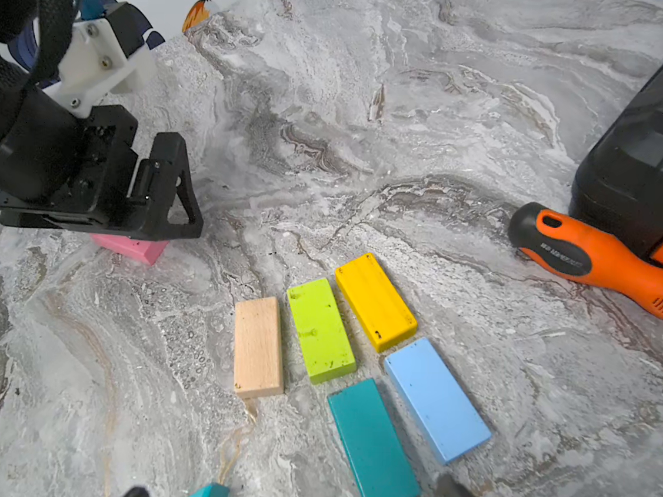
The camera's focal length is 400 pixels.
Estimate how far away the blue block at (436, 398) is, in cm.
22.6
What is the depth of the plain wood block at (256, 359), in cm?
25.0
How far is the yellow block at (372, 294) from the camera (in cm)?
25.7
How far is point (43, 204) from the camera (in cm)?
23.5
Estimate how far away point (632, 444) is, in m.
0.205
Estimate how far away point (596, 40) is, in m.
0.373
